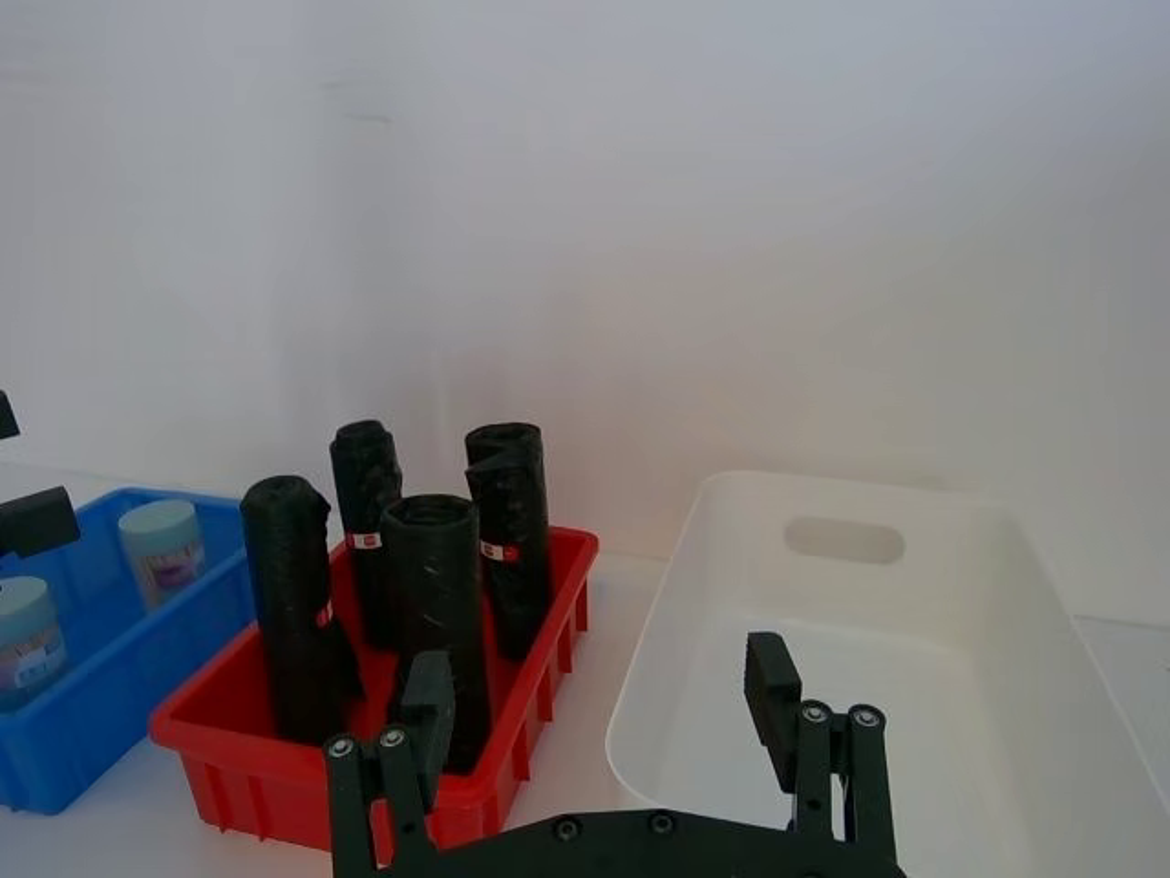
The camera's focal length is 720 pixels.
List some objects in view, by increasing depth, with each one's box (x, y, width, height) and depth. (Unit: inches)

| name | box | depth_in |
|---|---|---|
| black plastic bag roll | [382, 494, 110, 280] | 13.3 |
| red plastic basket | [150, 529, 448, 333] | 13.7 |
| white plastic bin | [607, 472, 563, 406] | 14.9 |
| black plastic bag roll | [239, 476, 123, 270] | 15.4 |
| blue plastic basket | [0, 488, 254, 326] | 16.0 |
| black plastic bag roll | [466, 423, 86, 237] | 16.9 |
| black plastic bag roll | [329, 421, 73, 228] | 17.7 |
| plastic jar | [119, 499, 86, 110] | 19.8 |

